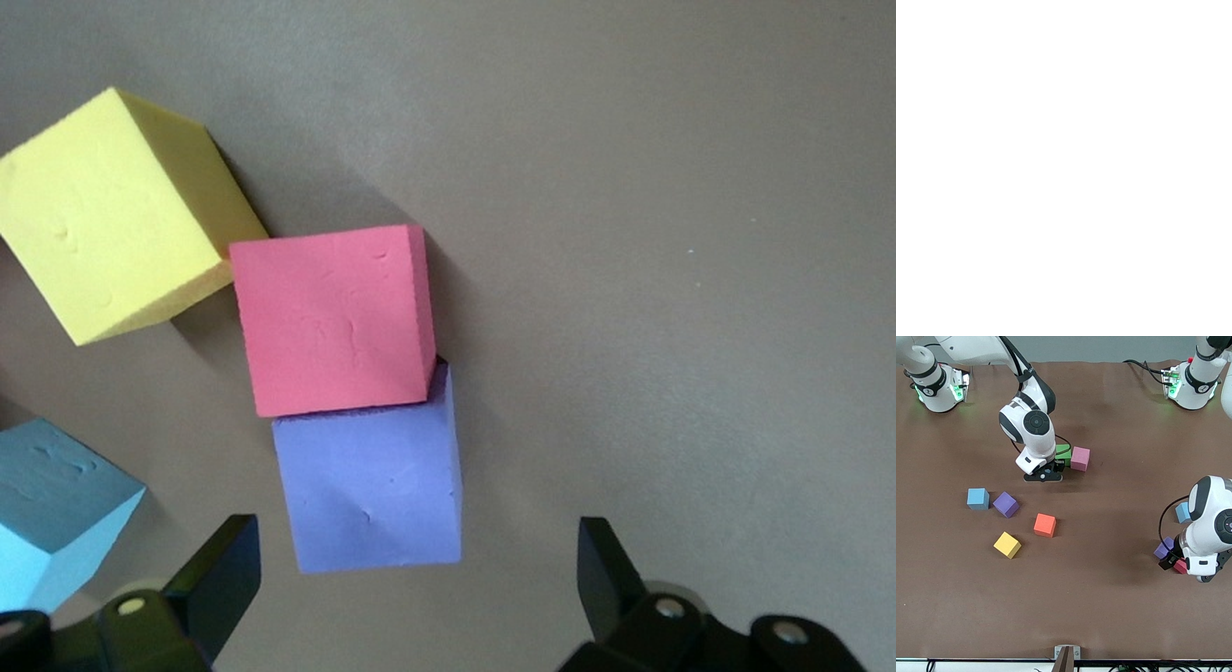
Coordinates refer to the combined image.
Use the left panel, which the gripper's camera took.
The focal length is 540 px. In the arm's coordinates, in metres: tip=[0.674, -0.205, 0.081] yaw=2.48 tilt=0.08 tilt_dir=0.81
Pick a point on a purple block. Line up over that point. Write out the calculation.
Purple block: pixel (373, 483)
Going straight down, the gripper lands at: (423, 505)
Gap right in the picture ≈ -0.018 m
Gap up in the picture ≈ 0.008 m
Picture right, in the arm's axes = (cos(yaw), sin(yaw)) = (cos(2.48), sin(2.48)) = (-0.789, 0.614)
Picture up, in the arm's axes = (-sin(yaw), cos(yaw)) = (-0.614, -0.789)
Move = gap right × picture right + gap up × picture up = -0.018 × (-0.789, 0.614) + 0.008 × (-0.614, -0.789) = (0.009, -0.017) m
Target = tip + move = (0.674, -0.205) + (0.009, -0.017) = (0.683, -0.222) m
Distance to move = √(0.009² + (-0.017)²) = 0.019 m
Lined up before moving (within 0.02 m)? 0.019 < 0.02, so yes
